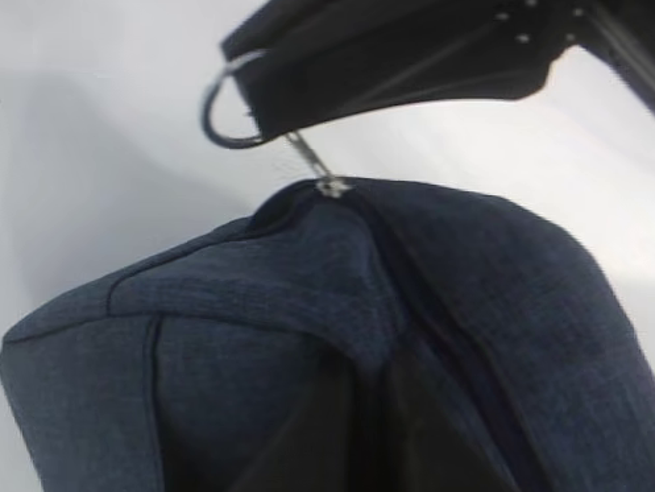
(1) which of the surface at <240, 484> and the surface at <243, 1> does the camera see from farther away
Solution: The surface at <243, 1>.
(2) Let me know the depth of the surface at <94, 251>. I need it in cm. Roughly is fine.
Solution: Roughly 32 centimetres.
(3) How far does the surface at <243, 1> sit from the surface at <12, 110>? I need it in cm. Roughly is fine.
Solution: Roughly 13 centimetres.
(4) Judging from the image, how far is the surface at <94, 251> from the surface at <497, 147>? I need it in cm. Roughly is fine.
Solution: Roughly 24 centimetres.
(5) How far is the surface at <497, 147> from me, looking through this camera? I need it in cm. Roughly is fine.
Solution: Roughly 40 centimetres.
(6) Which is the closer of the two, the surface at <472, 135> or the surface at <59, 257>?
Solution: The surface at <59, 257>.
